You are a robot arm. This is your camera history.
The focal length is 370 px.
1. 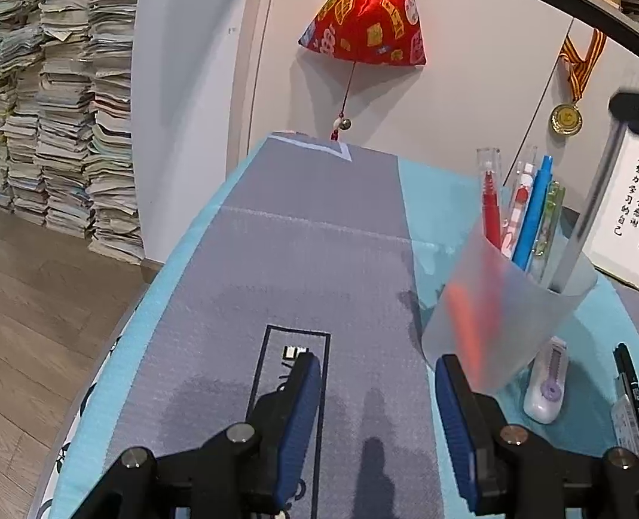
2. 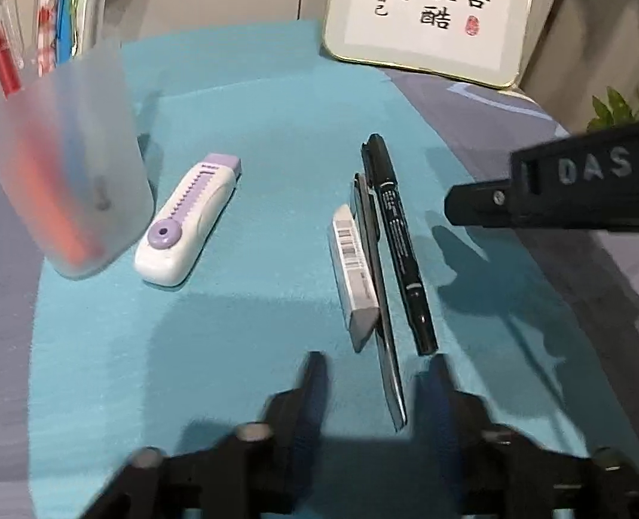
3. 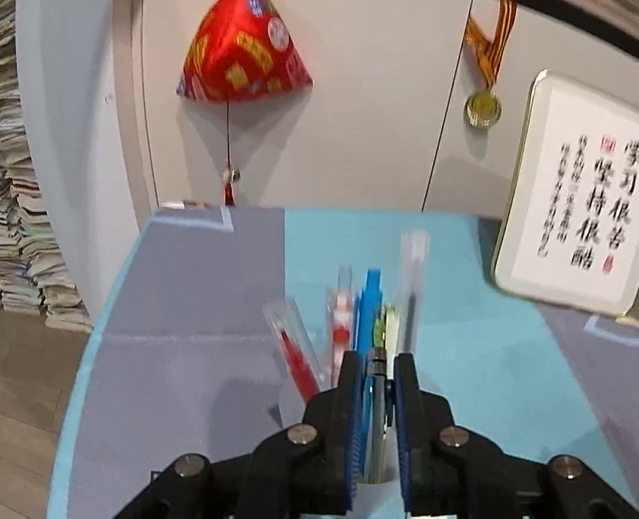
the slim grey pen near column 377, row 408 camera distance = 11.6 cm
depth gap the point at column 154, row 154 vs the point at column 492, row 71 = 11.5 cm
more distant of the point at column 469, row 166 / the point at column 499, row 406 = the point at column 469, row 166
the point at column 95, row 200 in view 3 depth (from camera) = 59.0 cm
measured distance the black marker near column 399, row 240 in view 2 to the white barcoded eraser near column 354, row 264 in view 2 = 3.0 cm
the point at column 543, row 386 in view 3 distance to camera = 25.9 cm
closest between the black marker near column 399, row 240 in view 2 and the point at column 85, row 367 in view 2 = the point at column 85, row 367 in view 2
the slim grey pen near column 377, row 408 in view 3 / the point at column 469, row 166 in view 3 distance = 61.3 cm
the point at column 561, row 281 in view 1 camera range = 16.9 cm
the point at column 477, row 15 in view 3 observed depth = 44.8 cm
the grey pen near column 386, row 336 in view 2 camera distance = 13.5 cm
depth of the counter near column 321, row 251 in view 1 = 28.5 cm
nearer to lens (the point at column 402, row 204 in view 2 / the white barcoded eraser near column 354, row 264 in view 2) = the white barcoded eraser near column 354, row 264 in view 2
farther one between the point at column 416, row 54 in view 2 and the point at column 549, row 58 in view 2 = the point at column 549, row 58 in view 2
